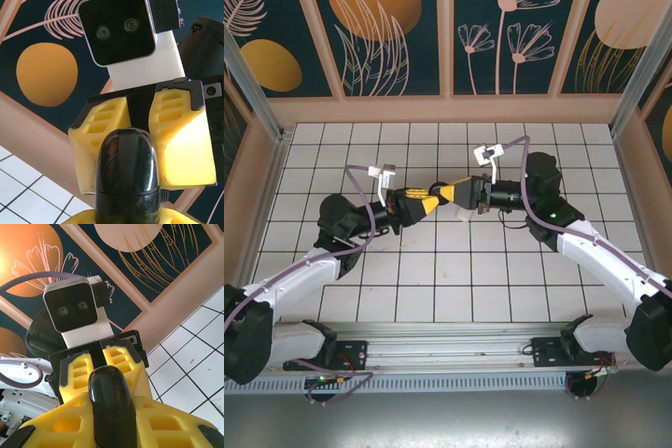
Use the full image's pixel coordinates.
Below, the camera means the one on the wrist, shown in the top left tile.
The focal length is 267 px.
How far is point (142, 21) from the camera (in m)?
0.158
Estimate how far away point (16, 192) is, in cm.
59.5
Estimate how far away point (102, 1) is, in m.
0.156
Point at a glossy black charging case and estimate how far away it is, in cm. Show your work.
Position in the image: (126, 196)
Edge pixels: (95, 200), (160, 200)
Apparent size = 160 - 95 = 65 px
Real size ≈ 2.0 cm
Depth = focal length · real size / apparent size = 267 · 2.0 / 65 = 8.2 cm
